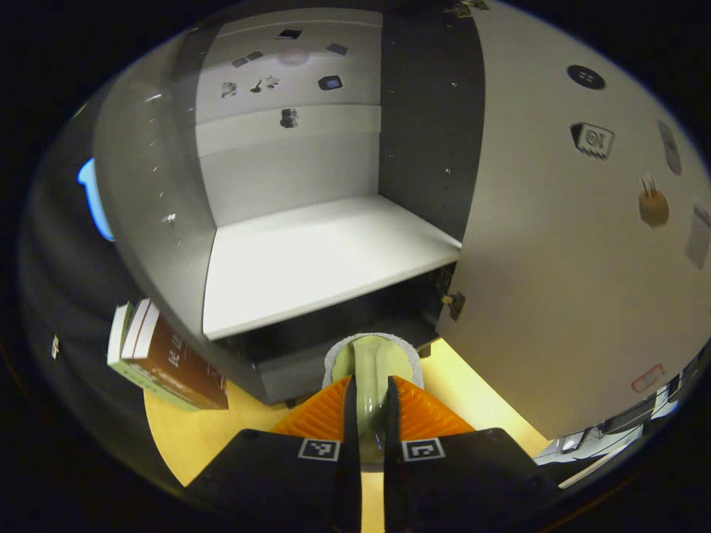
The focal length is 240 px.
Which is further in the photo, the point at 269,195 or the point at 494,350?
the point at 269,195

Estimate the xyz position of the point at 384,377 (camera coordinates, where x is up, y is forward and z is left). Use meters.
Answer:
(-0.077, 0.130, -0.017)

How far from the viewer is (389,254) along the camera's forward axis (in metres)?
0.316

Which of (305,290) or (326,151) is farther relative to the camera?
(326,151)

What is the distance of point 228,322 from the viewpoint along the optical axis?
0.221 metres

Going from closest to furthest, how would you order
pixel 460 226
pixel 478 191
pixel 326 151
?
pixel 478 191 → pixel 460 226 → pixel 326 151

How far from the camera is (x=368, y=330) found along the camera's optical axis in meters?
0.430

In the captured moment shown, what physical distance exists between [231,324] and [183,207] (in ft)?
0.586

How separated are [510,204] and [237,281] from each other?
34.6 cm

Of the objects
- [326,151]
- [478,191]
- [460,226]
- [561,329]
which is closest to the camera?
[561,329]

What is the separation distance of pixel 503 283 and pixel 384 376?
214 mm

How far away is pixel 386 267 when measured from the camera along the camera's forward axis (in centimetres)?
29.3

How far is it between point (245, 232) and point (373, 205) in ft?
0.837

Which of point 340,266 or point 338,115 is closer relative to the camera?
point 340,266

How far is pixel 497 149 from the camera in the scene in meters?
0.204

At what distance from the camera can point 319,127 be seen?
0.381m

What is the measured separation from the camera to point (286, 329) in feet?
1.432

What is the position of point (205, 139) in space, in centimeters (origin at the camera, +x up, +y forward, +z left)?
(25.6, 30.0, 27.2)

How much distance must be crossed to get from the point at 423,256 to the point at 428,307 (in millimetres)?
172

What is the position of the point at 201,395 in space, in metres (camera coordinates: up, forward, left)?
(-0.285, 0.327, 0.311)

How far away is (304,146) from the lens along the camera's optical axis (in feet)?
1.293

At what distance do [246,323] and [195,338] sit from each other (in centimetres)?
6.0

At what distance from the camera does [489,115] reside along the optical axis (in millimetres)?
190
